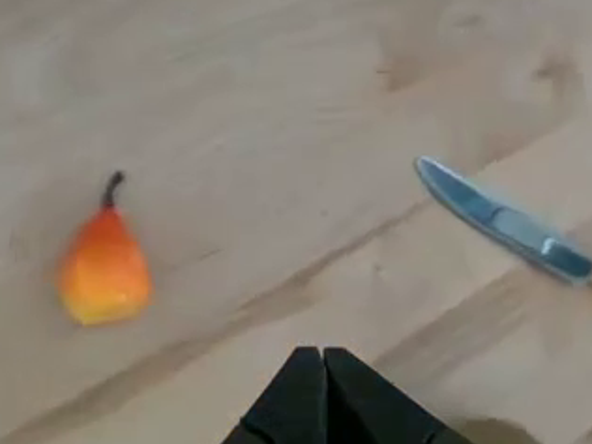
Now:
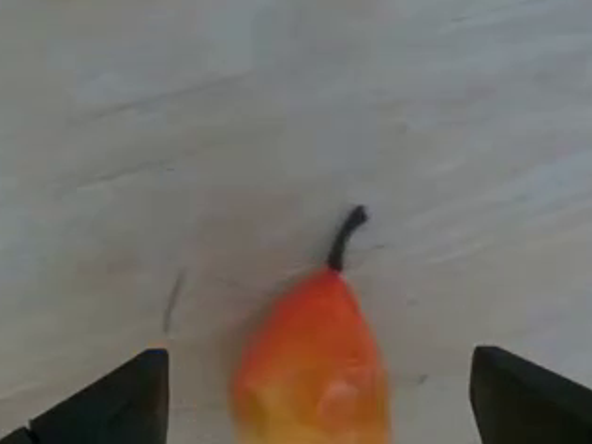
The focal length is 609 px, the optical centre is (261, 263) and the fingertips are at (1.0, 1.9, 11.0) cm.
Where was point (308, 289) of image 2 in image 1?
[94, 220]
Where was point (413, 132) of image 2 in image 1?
[144, 124]
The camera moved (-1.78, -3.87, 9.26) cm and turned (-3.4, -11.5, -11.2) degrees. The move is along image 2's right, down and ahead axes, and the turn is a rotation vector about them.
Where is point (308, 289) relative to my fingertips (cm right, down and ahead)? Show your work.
In image 1: (94, 220)
Lens distortion: small
Without the rotation = (94, 220) rotated by (3.4, 11.5, 11.2) degrees = (233, 166)
Parallax in y = 166 - 289 = -123 px
Pixels from centre = 166 - 263 = -97 px
Depth = (focal length * move down - pixels from centre * move ahead) / parallax = (609 * (-3.87) - (-97) * 9.26) / (-123) = (-2356.83 - (-898.22)) / (-123) = -1458.61 / (-123) = 11.9 cm
Right of the camera = (x - centre x) * depth / focal length = (308 - 261) * 11.9 / 609 = 0.9 cm
Down from the camera = (y - centre y) * depth / focal length = (289 - 263) * 11.9 / 609 = 0.5 cm
From the fingertips = (right, down, depth) - fingertips = (0.9, 0.5, 11.9) - (1.0, 1.9, 11.0) = (-0.1, -1.4, 0.9) cm
Between the fingers? maybe
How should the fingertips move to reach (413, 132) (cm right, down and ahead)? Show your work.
In image 1: (144, 124)
Lens distortion: small
Without the rotation = (144, 124) rotated by (3.4, 11.5, 11.2) degrees = (299, 79)
Parallax in x = 299 - 413 = -114 px
Pixels from centre = 299 - 261 = 38 px
Depth = (focal length * move right - pixels from centre * move ahead) / parallax = (609 * (-1.78) - 38 * 9.26) / (-114) = (-1084.02 - 351.88) / (-114) = -1435.9 / (-114) = 12.6 cm
Right of the camera = (x - centre x) * depth / focal length = (413 - 261) * 12.6 / 609 = 3.1 cm
Down from the camera = (y - centre y) * depth / focal length = (132 - 263) * 12.6 / 609 = -2.7 cm
From the fingertips = (right, down, depth) - fingertips = (3.1, -2.7, 12.6) - (1.0, 1.9, 11.0) = (2.1, -4.6, 1.6) cm
Between the fingers? no
